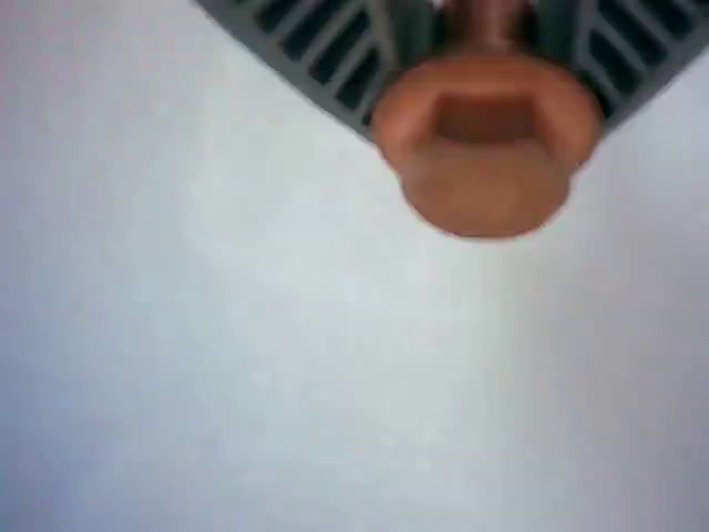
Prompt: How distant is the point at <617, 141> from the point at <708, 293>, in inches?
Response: 2.2 in

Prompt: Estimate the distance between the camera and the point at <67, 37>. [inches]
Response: 5.0 in

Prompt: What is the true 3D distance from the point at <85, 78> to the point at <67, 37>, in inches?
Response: 0.4 in

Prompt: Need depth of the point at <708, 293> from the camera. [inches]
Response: 5.7 in

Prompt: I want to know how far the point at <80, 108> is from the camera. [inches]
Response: 5.4 in

